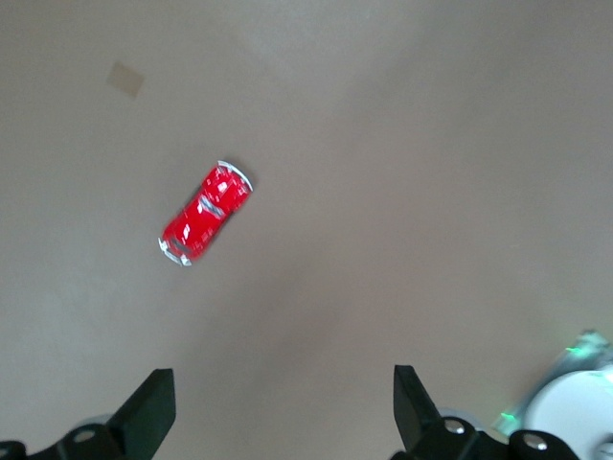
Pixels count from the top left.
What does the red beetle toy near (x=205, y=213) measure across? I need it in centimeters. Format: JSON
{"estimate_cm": 4.1}
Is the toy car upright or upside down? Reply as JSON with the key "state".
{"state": "upright"}
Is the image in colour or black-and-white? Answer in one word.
Colour
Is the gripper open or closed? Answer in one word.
Open
